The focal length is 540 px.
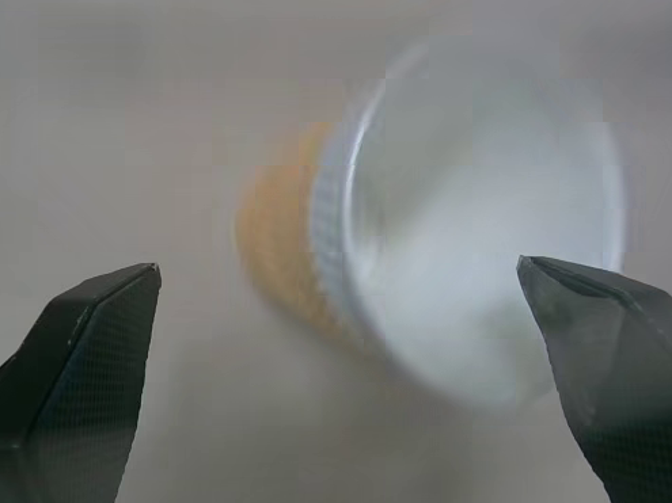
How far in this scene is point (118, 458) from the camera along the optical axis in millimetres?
76

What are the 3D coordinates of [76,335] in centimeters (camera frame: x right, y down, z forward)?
(-3.3, 1.1, 6.6)

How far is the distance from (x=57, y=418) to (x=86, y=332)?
1.1 centimetres

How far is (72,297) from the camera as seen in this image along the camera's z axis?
73mm

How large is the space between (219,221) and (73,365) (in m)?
0.11

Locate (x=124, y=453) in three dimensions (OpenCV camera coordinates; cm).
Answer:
(-3.2, 3.0, 7.8)

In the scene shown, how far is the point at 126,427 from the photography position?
3.15 inches

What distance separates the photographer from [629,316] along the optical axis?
76mm

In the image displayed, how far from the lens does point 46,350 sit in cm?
6.4

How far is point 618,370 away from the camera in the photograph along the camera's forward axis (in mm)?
79

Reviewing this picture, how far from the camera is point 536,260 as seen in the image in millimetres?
99

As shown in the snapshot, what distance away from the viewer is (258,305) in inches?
6.78

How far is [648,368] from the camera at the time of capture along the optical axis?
0.07 metres

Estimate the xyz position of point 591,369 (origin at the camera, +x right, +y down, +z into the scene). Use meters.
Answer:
(0.038, 0.018, 0.084)

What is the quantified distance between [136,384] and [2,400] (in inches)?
1.13
